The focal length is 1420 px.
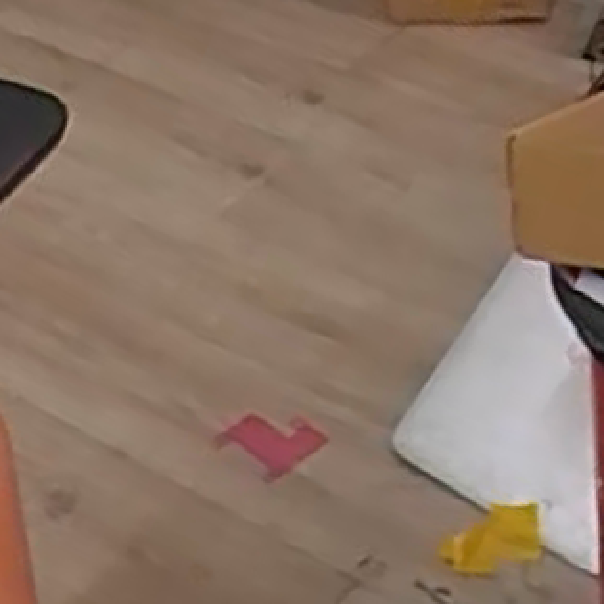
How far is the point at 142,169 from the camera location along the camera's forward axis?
1563mm

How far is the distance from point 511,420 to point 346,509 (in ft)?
0.509

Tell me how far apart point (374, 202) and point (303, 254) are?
0.450 feet

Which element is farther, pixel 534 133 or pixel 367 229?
pixel 367 229

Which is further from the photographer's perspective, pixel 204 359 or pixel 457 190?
pixel 457 190

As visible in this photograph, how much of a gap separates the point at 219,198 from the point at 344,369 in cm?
27.9

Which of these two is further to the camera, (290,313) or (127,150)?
(127,150)

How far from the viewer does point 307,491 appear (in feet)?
3.961

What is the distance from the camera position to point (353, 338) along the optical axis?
133.8 centimetres

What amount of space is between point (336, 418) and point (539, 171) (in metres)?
0.542

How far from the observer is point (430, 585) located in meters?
1.105

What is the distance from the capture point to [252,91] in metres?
1.668

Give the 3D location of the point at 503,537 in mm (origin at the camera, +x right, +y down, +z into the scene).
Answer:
(161, 189, 1134)

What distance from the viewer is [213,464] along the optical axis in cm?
124.5

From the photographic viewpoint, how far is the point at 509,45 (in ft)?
5.564

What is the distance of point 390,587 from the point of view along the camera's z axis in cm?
110.8

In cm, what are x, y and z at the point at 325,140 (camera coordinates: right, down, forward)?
(2.6, -18.0, 159.4)

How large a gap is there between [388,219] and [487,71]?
28.2cm

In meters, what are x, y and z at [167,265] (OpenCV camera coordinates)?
(-0.132, -0.036, 1.433)

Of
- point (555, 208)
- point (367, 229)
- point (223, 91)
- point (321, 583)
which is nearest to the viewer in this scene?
point (555, 208)

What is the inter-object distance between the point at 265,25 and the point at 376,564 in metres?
0.840

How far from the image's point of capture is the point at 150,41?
5.737ft

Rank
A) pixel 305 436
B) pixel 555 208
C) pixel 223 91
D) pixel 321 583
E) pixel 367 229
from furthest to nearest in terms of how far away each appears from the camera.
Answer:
pixel 223 91, pixel 367 229, pixel 305 436, pixel 321 583, pixel 555 208
